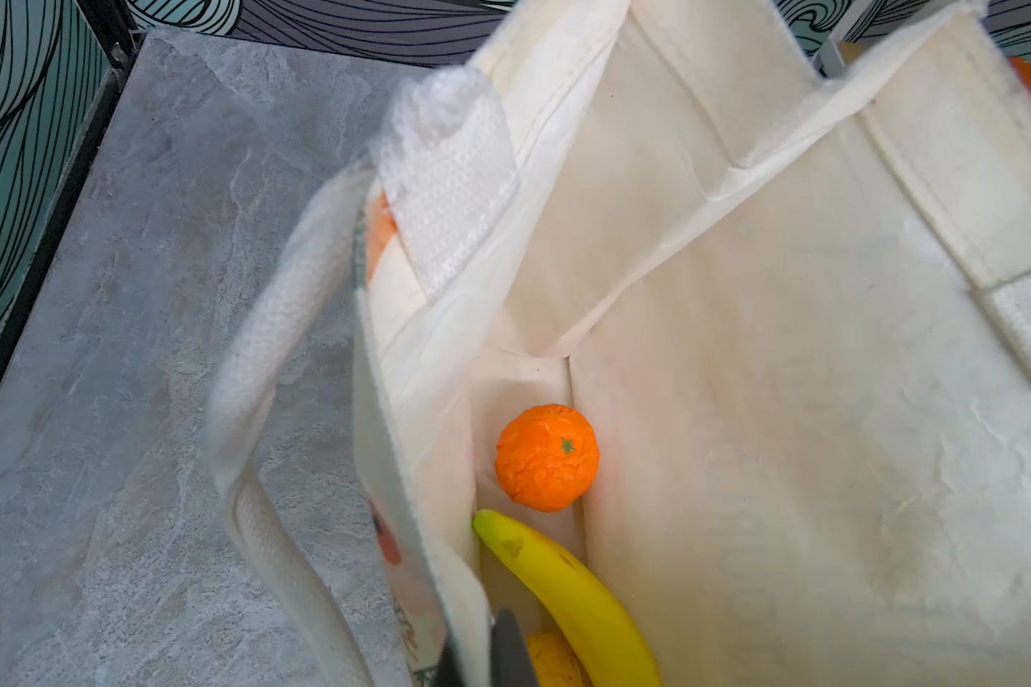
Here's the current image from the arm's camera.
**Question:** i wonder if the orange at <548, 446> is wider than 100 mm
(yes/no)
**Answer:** No.

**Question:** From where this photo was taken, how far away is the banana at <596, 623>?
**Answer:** Estimated at 27.3 cm.

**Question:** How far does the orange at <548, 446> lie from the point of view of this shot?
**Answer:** I'd estimate 31.8 cm.

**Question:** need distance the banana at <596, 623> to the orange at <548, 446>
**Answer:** My estimate is 9.8 cm.

